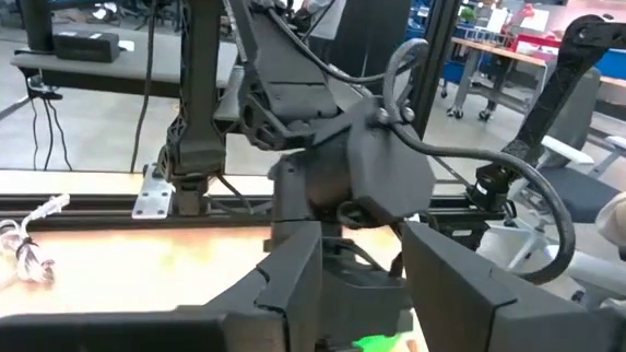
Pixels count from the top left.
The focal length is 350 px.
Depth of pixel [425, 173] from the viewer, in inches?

around 8.7 in

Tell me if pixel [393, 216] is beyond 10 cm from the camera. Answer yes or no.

yes

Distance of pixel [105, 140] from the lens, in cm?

around 255.3 cm

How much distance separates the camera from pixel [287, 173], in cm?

around 26.5 cm

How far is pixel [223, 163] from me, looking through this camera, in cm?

around 55.7 cm

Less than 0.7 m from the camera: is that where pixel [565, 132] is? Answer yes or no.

no

